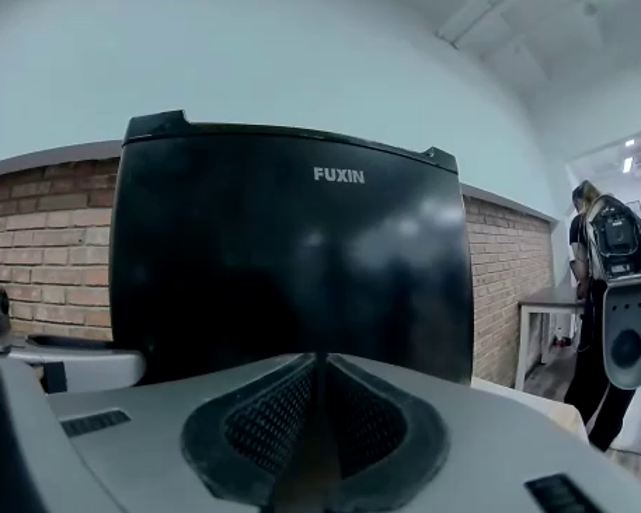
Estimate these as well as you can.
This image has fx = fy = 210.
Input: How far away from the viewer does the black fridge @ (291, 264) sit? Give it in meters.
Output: Approx. 0.178 m
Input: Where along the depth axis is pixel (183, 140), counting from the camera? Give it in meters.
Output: Approx. 0.156 m
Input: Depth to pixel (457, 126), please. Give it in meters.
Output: Approx. 0.908 m
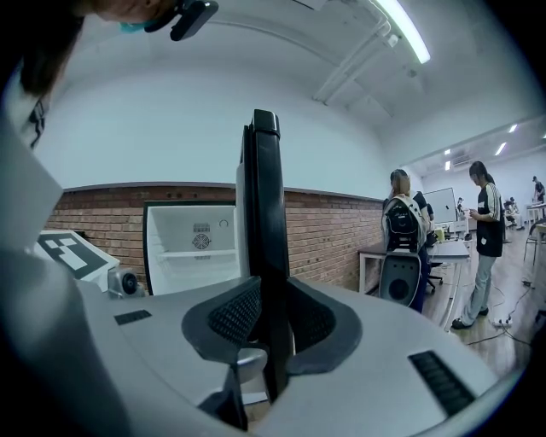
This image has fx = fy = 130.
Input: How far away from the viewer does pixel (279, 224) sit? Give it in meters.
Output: Approx. 0.116 m
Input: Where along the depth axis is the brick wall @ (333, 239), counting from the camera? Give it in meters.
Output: Approx. 1.298 m
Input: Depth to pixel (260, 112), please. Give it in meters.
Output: Approx. 0.123 m
